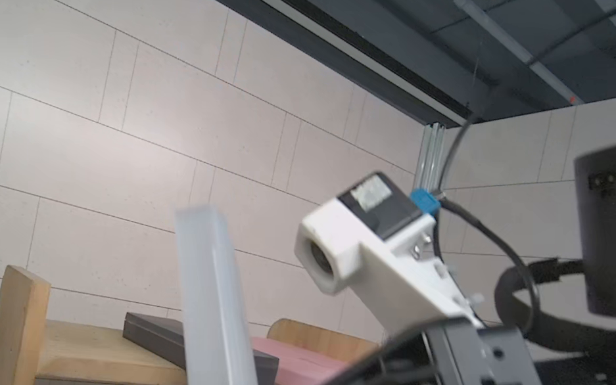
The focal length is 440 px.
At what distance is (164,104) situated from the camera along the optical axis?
679mm

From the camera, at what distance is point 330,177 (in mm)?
902

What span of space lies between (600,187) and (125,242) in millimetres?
577

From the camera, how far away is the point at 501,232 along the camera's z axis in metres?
0.95

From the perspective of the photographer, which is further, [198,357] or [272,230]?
[272,230]

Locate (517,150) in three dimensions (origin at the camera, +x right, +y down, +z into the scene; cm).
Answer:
(37.4, -5.9, 97.4)

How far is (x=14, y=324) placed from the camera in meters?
0.29

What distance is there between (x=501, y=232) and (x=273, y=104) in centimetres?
49.1

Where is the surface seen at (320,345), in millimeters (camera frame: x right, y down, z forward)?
(15, 184, 560)

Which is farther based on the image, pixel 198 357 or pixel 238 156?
pixel 238 156

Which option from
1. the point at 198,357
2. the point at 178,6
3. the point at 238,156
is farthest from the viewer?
the point at 238,156

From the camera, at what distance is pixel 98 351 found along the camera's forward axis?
327 mm

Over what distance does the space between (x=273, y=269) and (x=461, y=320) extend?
668mm

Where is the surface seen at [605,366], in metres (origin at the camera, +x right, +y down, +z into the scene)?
(0.102, 0.060, 0.178)

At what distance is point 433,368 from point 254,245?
2.143 feet

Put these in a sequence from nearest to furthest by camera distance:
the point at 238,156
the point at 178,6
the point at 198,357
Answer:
1. the point at 198,357
2. the point at 178,6
3. the point at 238,156

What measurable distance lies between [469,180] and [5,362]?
3.009ft

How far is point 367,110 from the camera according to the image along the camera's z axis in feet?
3.18

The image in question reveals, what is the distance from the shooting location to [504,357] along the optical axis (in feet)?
0.50

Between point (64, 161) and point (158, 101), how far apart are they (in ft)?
0.56

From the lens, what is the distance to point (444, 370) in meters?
0.14

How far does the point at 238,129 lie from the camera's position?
30.19 inches
